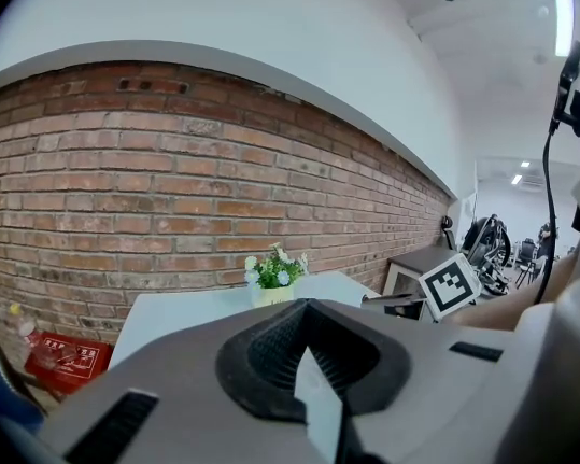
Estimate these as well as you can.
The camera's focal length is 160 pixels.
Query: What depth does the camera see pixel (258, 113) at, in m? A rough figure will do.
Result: Roughly 0.45 m.
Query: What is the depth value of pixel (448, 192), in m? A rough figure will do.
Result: Roughly 1.35 m.
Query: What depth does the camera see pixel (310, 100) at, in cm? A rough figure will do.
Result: Roughly 45 cm.
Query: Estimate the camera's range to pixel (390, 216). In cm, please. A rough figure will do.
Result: Roughly 92 cm.
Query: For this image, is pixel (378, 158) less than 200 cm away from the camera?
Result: Yes.
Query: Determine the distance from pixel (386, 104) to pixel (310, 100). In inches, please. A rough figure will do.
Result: Roughly 15 in.
